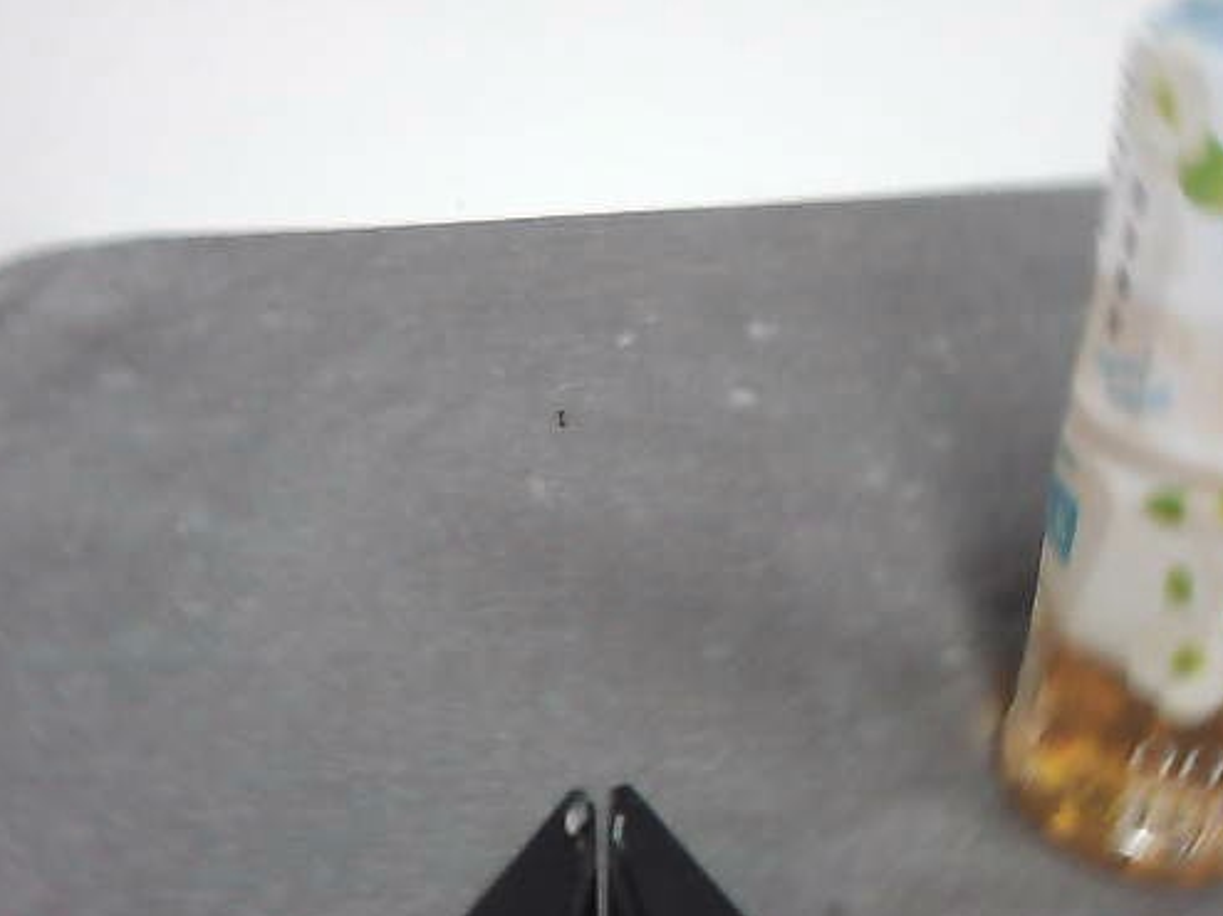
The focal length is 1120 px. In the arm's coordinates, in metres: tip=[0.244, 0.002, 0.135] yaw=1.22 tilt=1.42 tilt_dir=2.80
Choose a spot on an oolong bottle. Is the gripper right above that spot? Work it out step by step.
Oolong bottle: at (1209, 454)
Where the gripper would land: below the picture
Gap right in the picture ≈ 0.105 m
Gap up in the picture ≈ 0.088 m
Picture right, in the arm's axes = (cos(yaw), sin(yaw)) = (cos(1.22), sin(1.22)) = (0.344, 0.939)
Picture up, in the arm's axes = (-sin(yaw), cos(yaw)) = (-0.939, 0.344)
Move = gap right * picture right + gap up * picture up = 0.105 * (0.344, 0.939) + 0.088 * (-0.939, 0.344) = (-0.047, 0.129) m
New position = tip + move = (0.244, 0.002) + (-0.047, 0.129) = (0.197, 0.131) m
Length of the move = sqrt((-0.047)^2 + 0.129^2) = 0.137 m
Lined up (within 0.02 m)? 0.137 >= 0.02, so no
